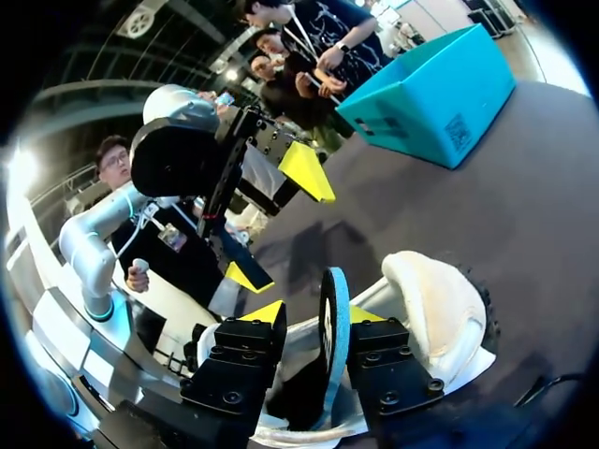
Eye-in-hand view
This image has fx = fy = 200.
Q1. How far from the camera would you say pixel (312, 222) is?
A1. 50.9 centimeters.

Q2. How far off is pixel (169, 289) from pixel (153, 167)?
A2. 311.7 centimeters.

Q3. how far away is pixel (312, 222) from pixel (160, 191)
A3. 40.2 centimeters.

